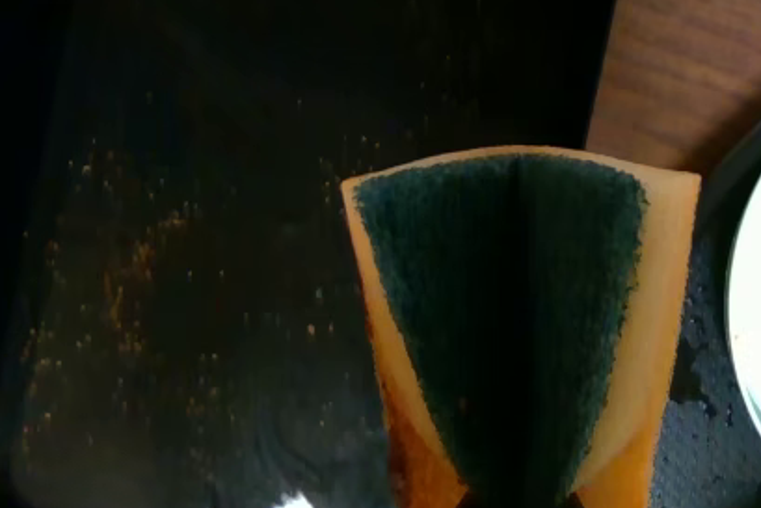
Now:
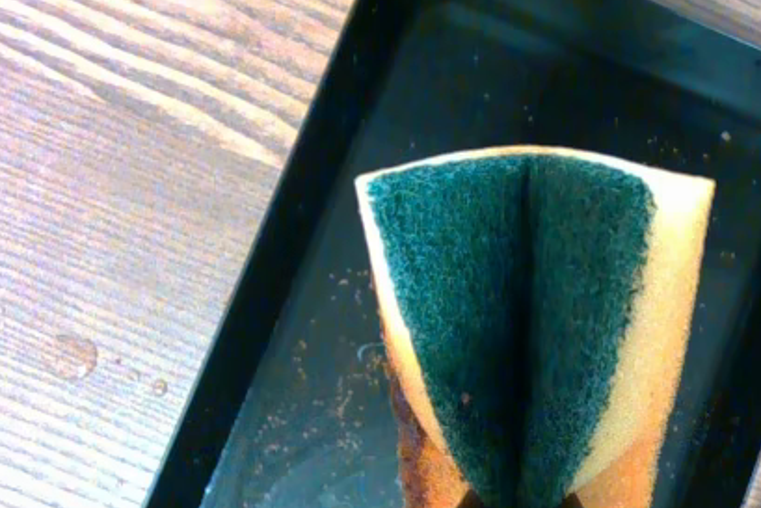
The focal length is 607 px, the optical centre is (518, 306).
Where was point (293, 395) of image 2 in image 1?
[54, 302]
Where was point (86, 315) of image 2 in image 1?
out of view
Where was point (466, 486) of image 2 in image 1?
on the gripper
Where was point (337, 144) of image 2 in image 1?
[38, 5]
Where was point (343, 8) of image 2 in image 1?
out of view
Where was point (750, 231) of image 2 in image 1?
[544, 48]
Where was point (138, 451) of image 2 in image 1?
out of view
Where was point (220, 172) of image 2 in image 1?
out of view
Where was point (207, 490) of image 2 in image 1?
out of view
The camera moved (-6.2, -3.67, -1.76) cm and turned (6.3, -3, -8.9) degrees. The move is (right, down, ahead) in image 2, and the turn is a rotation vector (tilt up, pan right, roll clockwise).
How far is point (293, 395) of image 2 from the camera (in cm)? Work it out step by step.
Match in image 1: (54, 302)
Lens distortion: small
With the camera's turn undone = (54, 302) rotated by (-6.3, 3, 8.9) degrees = (104, 301)
Parallax in x = 104 − 293 = -189 px
Pixels from centre = 104 − 518 = -414 px
Depth = (focal length × move right − pixels from centre × move ahead) ÷ parallax = (607 × (-6.2) − (-414) × (-1.76)) ÷ (-189) = (-3763.4 − 728.64) ÷ (-189) = -4492.04 ÷ (-189) = 23.8 cm
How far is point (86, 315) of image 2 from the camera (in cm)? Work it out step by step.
Match in image 1: out of view, so can't triangulate
Estimated depth ≈ 22.9 cm
